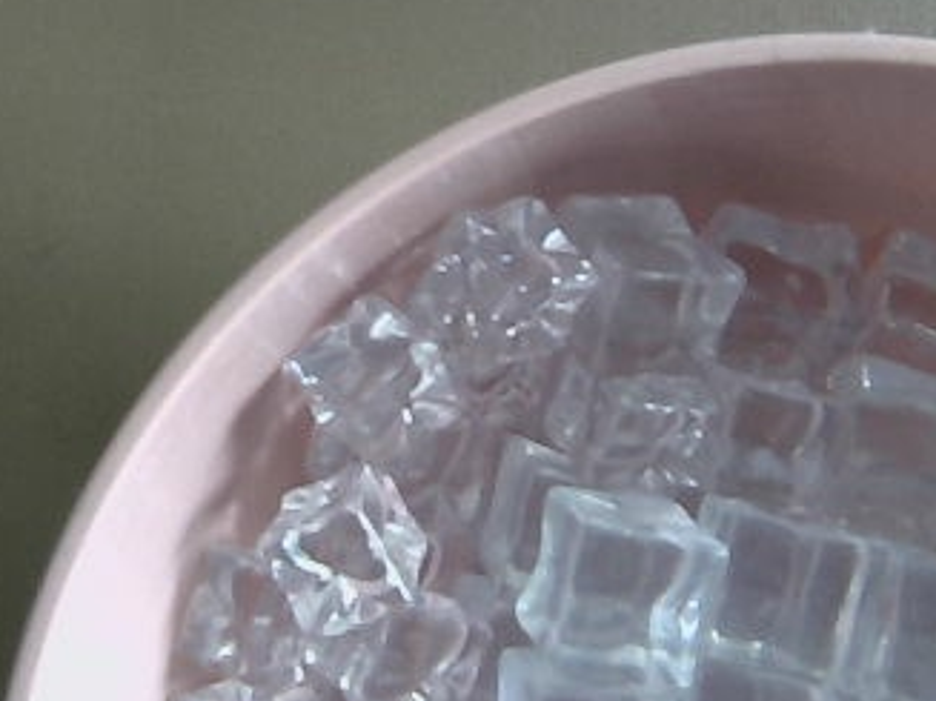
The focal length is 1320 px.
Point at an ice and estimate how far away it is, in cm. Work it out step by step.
Pixel: (622, 585)
Endpoints: (540, 558), (712, 601)
Apparent span = sqrt((712 - 540)^2 + (601 - 558)^2) = 177 px
Actual span: about 2.7 cm
Depth = focal length * actual span / apparent span = 1320 * 2.7 / 177 = 20.1 cm
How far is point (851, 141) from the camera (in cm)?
18.7
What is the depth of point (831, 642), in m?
0.201
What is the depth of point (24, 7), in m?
0.256
